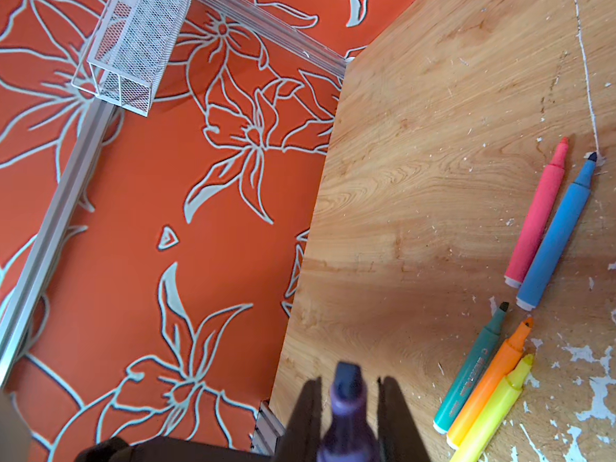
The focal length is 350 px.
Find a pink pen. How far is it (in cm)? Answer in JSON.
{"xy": [546, 195], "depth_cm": 28.8}
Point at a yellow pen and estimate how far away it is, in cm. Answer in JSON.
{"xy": [479, 435], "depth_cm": 27.5}
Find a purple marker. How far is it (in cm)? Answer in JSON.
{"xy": [350, 450], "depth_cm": 6.8}
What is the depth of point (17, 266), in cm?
55.5
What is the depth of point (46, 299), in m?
0.565
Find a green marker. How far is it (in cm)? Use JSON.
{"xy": [490, 337], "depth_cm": 29.3}
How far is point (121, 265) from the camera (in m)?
0.620
